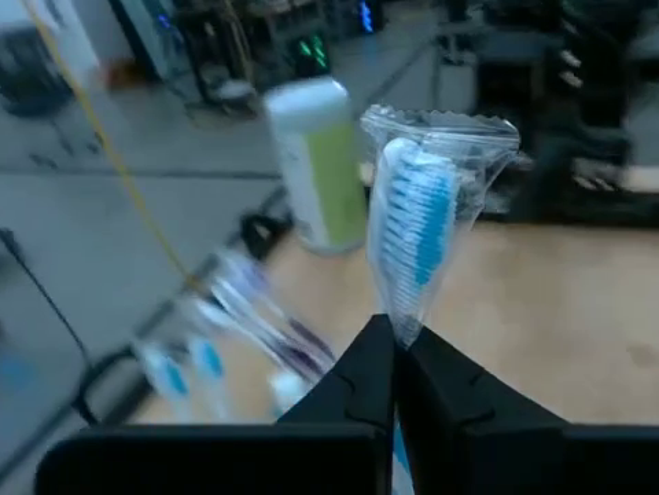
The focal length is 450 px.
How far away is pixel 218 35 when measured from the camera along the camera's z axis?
449.5cm

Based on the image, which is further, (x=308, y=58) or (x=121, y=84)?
(x=121, y=84)

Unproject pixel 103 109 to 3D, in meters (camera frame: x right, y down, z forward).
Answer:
(-2.665, -1.630, 5.332)

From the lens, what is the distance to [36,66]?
176.11 inches

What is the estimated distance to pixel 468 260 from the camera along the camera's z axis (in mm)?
561

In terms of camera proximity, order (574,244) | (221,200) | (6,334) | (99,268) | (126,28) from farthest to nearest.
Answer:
(126,28) → (221,200) → (99,268) → (6,334) → (574,244)

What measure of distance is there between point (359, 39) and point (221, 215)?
361.7cm

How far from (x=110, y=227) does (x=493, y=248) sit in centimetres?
277.0

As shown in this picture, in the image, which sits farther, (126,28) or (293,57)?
(126,28)

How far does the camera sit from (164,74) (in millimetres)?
5665

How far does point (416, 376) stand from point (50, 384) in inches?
81.65

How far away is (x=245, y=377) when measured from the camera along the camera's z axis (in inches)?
18.57

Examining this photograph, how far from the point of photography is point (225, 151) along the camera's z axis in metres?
3.593

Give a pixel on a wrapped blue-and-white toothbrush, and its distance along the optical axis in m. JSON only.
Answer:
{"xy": [419, 219], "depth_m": 0.084}

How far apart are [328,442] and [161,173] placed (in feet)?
12.102

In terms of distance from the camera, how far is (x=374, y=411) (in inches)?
2.40

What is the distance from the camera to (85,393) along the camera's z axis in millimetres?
1398

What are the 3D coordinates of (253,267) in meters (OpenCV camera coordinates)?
(-0.058, 0.015, 0.344)
